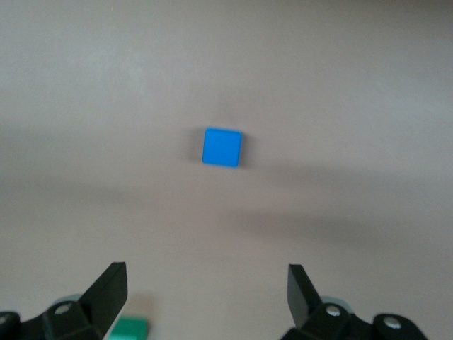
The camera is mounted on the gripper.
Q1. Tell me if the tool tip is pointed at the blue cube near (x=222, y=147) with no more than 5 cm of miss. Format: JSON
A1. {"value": false}

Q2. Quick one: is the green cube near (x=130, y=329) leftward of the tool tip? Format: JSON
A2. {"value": true}

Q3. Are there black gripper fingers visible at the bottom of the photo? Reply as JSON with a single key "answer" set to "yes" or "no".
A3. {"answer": "yes"}

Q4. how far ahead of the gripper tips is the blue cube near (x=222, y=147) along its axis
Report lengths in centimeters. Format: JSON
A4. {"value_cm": 21.5}

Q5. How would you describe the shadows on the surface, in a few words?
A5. Soft and blurry

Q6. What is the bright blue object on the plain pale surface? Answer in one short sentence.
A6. It is a small blue cube.

